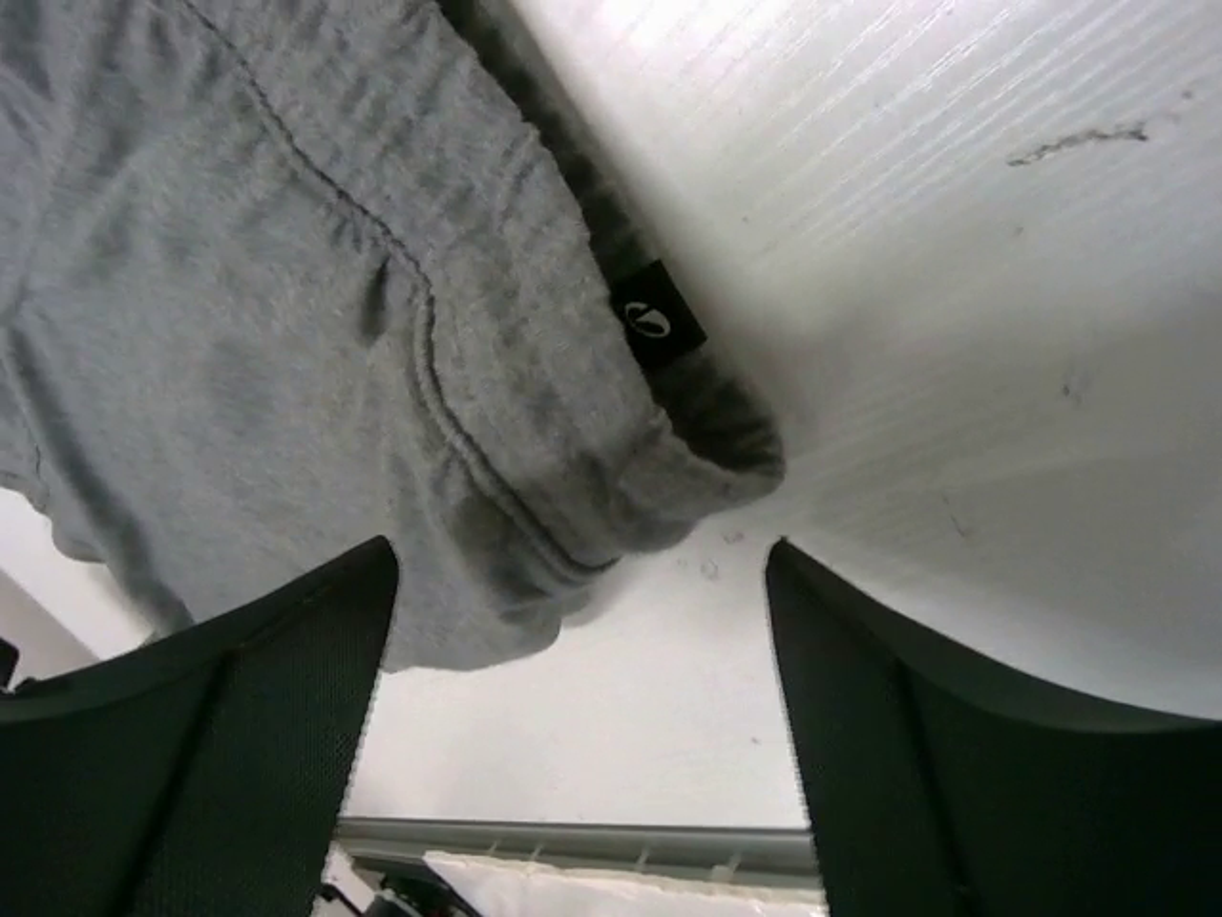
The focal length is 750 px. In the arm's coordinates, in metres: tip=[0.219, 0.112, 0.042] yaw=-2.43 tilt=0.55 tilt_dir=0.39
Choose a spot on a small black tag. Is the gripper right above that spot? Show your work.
Small black tag: at (663, 329)
Spot straight below the gripper: (598, 531)
Offset right in the image ≈ 0.002 m
Offset up in the image ≈ 0.036 m
Image right, in the arm's axes = (cos(yaw), sin(yaw)) = (cos(-2.43), sin(-2.43)) = (-0.757, -0.653)
Image up, in the arm's axes = (-sin(yaw), cos(yaw)) = (0.653, -0.757)
Move = offset right × image right + offset up × image up = 0.002 × (-0.757, -0.653) + 0.036 × (0.653, -0.757) = (0.022, -0.029) m
Goal = tip + move = (0.219, 0.112) + (0.022, -0.029) = (0.241, 0.083) m
Length of the move = √(0.022² + (-0.029)²) = 0.036 m
Lined up (within 0.02 m)? 0.036 ≥ 0.02, so no
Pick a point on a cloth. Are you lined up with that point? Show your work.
Cloth: at (308, 323)
Spot straight below the gripper: (598, 531)
Offset right in the image ≈ -0.087 m
Offset up in the image ≈ 0.018 m
Image right, in the arm's axes = (cos(yaw), sin(yaw)) = (cos(-2.43), sin(-2.43)) = (-0.757, -0.653)
Image up, in the arm's axes = (-sin(yaw), cos(yaw)) = (0.653, -0.757)
Move = offset right × image right + offset up × image up = -0.087 × (-0.757, -0.653) + 0.018 × (0.653, -0.757) = (0.078, 0.043) m
Goal = tip + move = (0.219, 0.112) + (0.078, 0.043) = (0.297, 0.155) m
Length of the move = √(0.078² + 0.043²) = 0.089 m
Lined up (within 0.02 m)? 0.089 ≥ 0.02, so no
